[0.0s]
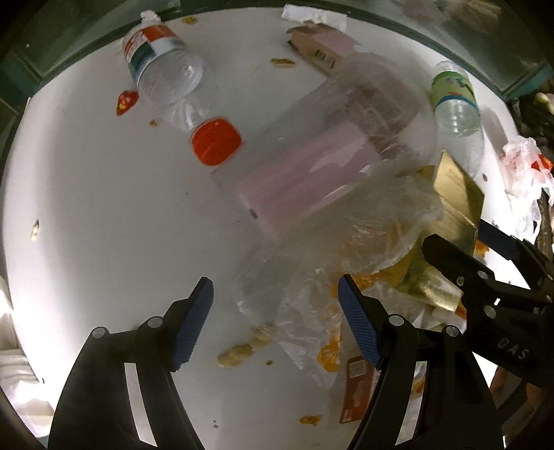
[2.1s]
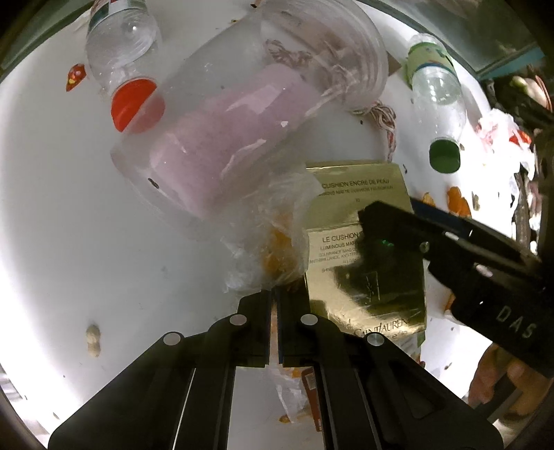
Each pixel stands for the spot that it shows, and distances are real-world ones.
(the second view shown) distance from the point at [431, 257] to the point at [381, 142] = 12 cm
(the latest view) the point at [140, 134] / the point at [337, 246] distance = 14 cm
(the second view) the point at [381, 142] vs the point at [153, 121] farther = the point at [381, 142]
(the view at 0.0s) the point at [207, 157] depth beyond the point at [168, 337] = 6 cm
